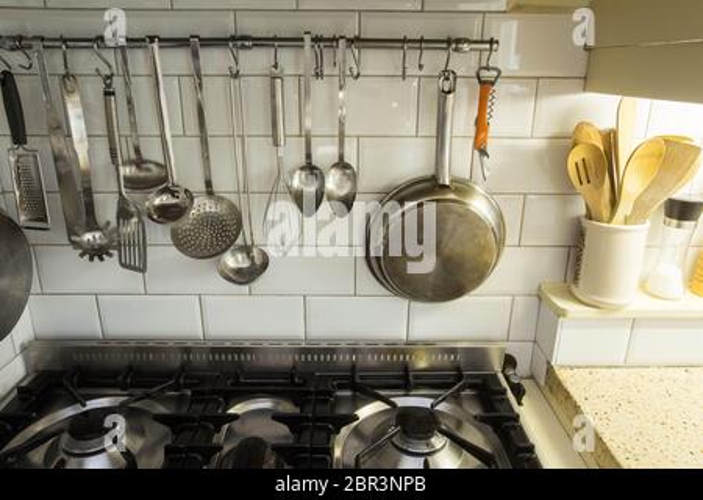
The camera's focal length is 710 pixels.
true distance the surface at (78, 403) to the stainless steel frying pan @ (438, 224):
0.69 m
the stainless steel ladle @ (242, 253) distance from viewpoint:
1.27 m
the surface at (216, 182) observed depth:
1.23 m
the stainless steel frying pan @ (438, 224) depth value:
1.21 m
